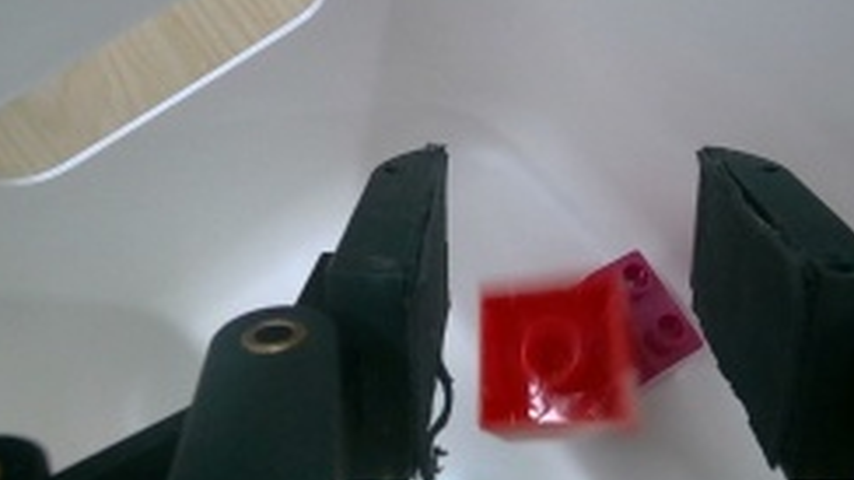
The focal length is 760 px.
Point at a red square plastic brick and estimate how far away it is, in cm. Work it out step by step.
Position in the image: (663, 334)
Edges: (616, 260), (672, 361)
Size in the image = √((672 − 616)² + (361 − 260)²) = 115 px
Real size ≈ 3.0 cm
Depth = focal length × real size ÷ size in the image = 760 × 3.0 ÷ 115 = 19.8 cm
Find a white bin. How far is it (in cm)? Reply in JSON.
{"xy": [596, 8], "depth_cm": 17.2}
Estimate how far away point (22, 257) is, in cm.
17.3
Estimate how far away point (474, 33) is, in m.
0.209
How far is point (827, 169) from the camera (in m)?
0.144
